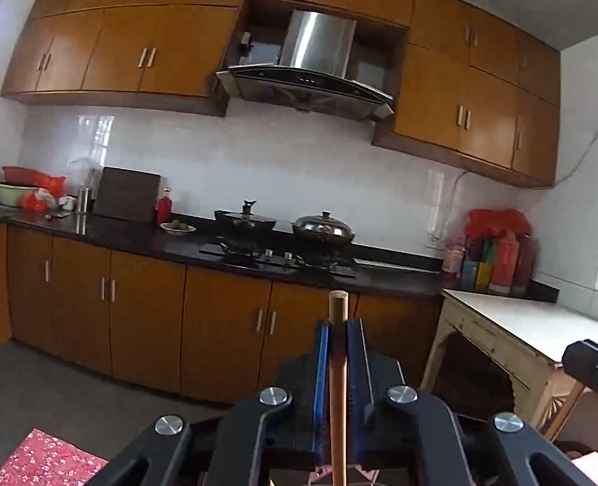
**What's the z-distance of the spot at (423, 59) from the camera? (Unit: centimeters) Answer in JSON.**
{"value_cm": 149.4}

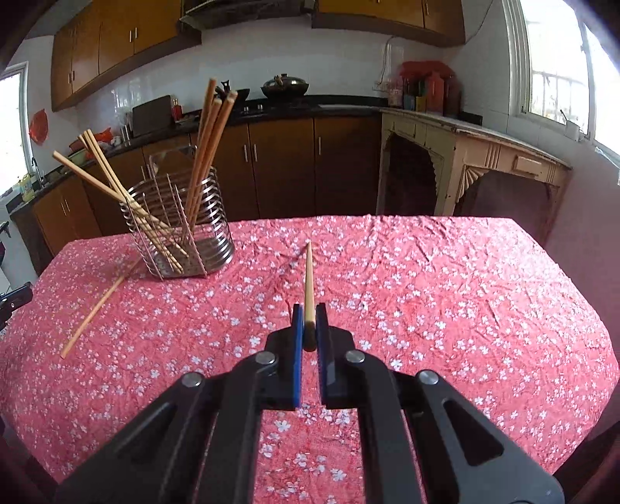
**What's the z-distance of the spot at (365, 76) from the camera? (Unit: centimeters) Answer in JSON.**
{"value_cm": 146.3}

